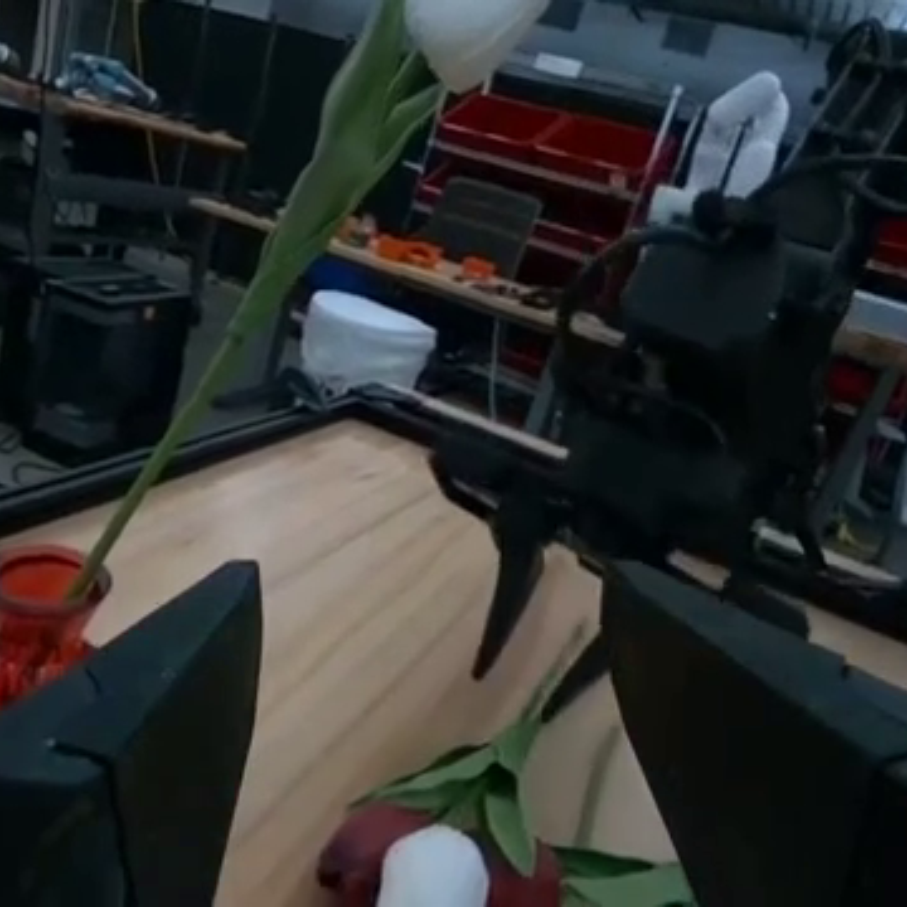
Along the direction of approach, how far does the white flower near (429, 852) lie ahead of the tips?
4.6 in
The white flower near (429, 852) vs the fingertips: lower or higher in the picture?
lower
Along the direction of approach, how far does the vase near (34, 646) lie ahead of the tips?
4.1 in
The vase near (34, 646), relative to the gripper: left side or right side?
left
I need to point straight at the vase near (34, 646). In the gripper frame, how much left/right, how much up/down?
left: 4.1 in, down: 2.9 in
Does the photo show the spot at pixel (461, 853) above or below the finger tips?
below
